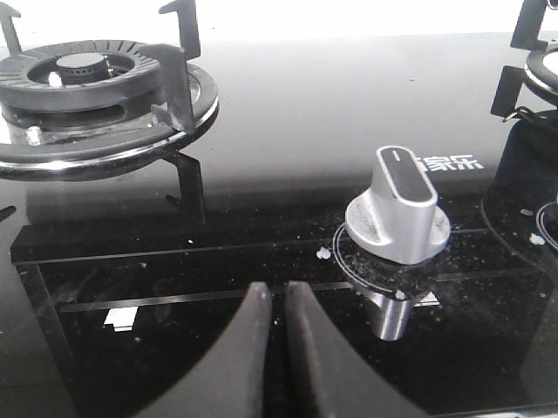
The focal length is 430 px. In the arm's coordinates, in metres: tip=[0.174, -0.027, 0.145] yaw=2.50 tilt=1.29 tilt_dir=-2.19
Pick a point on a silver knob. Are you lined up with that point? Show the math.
Silver knob: at (397, 213)
Going straight down, the gripper lands at: (279, 395)
Offset right in the image ≈ 0.046 m
Offset up in the image ≈ 0.054 m
Image right, in the arm's axes = (cos(yaw), sin(yaw)) = (cos(2.50), sin(2.50)) = (-0.801, 0.598)
Image up, in the arm's axes = (-sin(yaw), cos(yaw)) = (-0.598, -0.801)
Move = offset right × image right + offset up × image up = 0.046 × (-0.801, 0.598) + 0.054 × (-0.598, -0.801) = (-0.069, -0.016) m
New position = tip + move = (0.174, -0.027) + (-0.069, -0.016) = (0.105, -0.043) m
Distance to move = √((-0.069)² + (-0.016)²) = 0.071 m
Lined up (within 0.02 m)? 0.071 ≥ 0.02, so no
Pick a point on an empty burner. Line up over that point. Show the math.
Empty burner: at (84, 87)
Going straight down, the gripper lands at: (279, 395)
Offset right in the image ≈ -0.130 m
Offset up in the image ≈ 0.199 m
Image right, in the arm's axes = (cos(yaw), sin(yaw)) = (cos(2.50), sin(2.50)) = (-0.801, 0.598)
Image up, in the arm's axes = (-sin(yaw), cos(yaw)) = (-0.598, -0.801)
Move = offset right × image right + offset up × image up = -0.130 × (-0.801, 0.598) + 0.199 × (-0.598, -0.801) = (-0.015, -0.237) m
New position = tip + move = (0.174, -0.027) + (-0.015, -0.237) = (0.159, -0.264) m
Distance to move = √((-0.015)² + (-0.237)²) = 0.237 m
Lined up before the move (within 0.02 m)? 0.237 ≥ 0.02, so no
